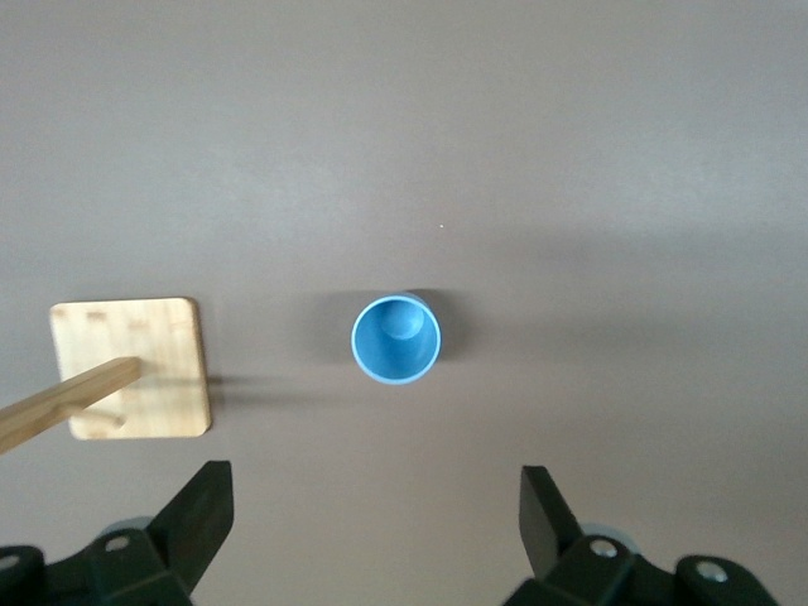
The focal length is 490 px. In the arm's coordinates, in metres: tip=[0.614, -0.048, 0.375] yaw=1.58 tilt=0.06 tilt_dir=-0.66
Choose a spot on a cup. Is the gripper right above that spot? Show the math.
Cup: pixel (397, 331)
Spot straight below the gripper: (410, 321)
Gap right in the image ≈ -0.015 m
Gap up in the image ≈ -0.012 m
Image right, in the arm's axes = (cos(yaw), sin(yaw)) = (cos(1.58), sin(1.58)) = (-0.009, 1.000)
Image up, in the arm's axes = (-sin(yaw), cos(yaw)) = (-1.000, -0.009)
Move = gap right × image right + gap up × image up = -0.015 × (-0.009, 1.000) + (-0.012) × (-1.000, -0.009) = (0.012, -0.015) m
Target = tip + move = (0.614, -0.048) + (0.012, -0.015) = (0.626, -0.063) m
Length of the move = √(0.012² + (-0.015)²) = 0.019 m
Lined up (within 0.02 m)? 0.019 < 0.02, so yes
